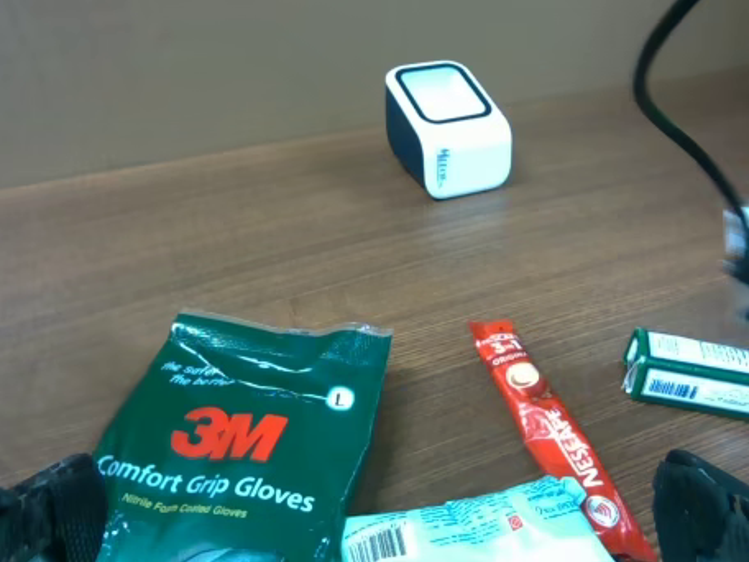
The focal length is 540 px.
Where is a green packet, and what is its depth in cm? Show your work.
Position in the image: (229, 456)
Edge pixels: (98, 448), (362, 464)
Size in pixels = √((362 − 98)² + (464 − 448)²) = 264 px
Physical size ≈ 13.3 cm
Depth = focal length × physical size / size in pixels = 540 × 13.3 / 264 = 27.2 cm
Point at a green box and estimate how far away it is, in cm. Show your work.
Position in the image: (697, 375)
Edge pixels: (723, 415), (737, 349)
Size in pixels = √((737 − 723)² + (415 − 349)²) = 67 px
Physical size ≈ 3.7 cm
Depth = focal length × physical size / size in pixels = 540 × 3.7 / 67 = 29.8 cm
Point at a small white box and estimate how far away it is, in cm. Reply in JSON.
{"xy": [444, 119], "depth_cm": 46.8}
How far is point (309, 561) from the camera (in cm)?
20.9
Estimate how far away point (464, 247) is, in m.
0.427
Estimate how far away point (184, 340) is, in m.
0.316
